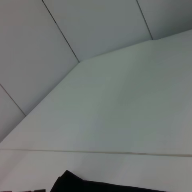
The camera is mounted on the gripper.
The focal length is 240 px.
Prompt: Tell which is farther away: the point at column 38, row 6 or the black shirt seen at column 81, row 184. Tell me briefly.
Response: The point at column 38, row 6 is further.

Prompt: Tell which is farther away: the point at column 152, row 93 or the point at column 90, row 20. Tell me briefly.
Response: The point at column 90, row 20 is further.

Prompt: How far would I have to move to get from the point at column 107, row 104 to the black shirt seen at column 81, row 184 in a straight line? Measure in inches. No need to be exact. Tell me briefly.
Response: About 11 inches, straight-line.

Prompt: What's the camera's distance to the point at column 107, row 104? Measure in inches. No need to be exact. Tell me briefly.
Response: Depth: 28 inches.

Prompt: Estimate the true distance between the point at column 185, row 58 and the point at column 152, row 93. Measure in inches. No need to be exact. Tell me briefly.
Response: Approximately 7 inches.

Prompt: What distance is the point at column 185, row 58 from the camera at? Measure in inches. No need to be exact. Tell me briefly.
Response: Somewhere near 28 inches.

Prompt: How distant is the point at column 90, row 20 from the point at column 25, row 162? Measure in inches. No need to be exact. Tell me briefly.
Response: It's about 25 inches.

Prompt: Tell me how far into the scene the point at column 23, row 166 sits, measured from the camera. Measure in inches. No need to be exact. Tell me briefly.
Response: Approximately 26 inches.

